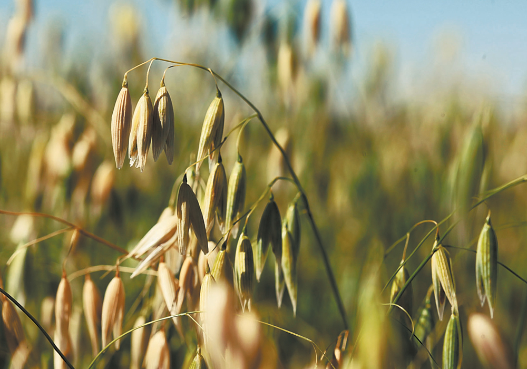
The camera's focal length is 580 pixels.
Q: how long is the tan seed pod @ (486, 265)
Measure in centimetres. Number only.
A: 2.4
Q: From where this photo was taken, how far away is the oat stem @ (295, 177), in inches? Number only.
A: 5.7
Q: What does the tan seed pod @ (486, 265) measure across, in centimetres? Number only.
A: 0.5
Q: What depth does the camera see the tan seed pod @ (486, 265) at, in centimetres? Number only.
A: 13.3
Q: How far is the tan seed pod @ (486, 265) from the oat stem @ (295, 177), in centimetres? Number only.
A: 4.9
